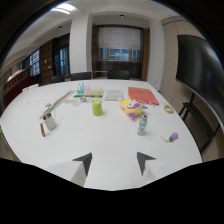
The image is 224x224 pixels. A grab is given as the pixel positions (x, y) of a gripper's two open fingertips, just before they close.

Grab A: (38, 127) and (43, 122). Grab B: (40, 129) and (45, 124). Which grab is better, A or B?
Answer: B

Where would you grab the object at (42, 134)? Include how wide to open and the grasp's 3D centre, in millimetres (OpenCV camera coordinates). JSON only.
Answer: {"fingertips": [[39, 128], [46, 126]], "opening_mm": 55, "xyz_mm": [-414, 88, 392]}

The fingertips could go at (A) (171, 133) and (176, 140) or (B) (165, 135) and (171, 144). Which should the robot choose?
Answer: A

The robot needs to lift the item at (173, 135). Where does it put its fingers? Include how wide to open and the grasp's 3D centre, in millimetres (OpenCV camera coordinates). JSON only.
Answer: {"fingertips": [[170, 134], [175, 141]], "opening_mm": 60, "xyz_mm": [362, 150, 412]}

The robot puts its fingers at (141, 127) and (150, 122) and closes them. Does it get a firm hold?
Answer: No

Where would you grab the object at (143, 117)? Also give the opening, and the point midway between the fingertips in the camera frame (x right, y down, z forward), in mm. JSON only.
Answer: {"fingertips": [[138, 121], [148, 122]], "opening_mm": 53, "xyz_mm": [157, 46, 414]}

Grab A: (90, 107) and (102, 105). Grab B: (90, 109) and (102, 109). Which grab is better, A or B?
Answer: A

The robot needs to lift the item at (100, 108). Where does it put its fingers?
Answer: [[91, 106], [102, 106]]

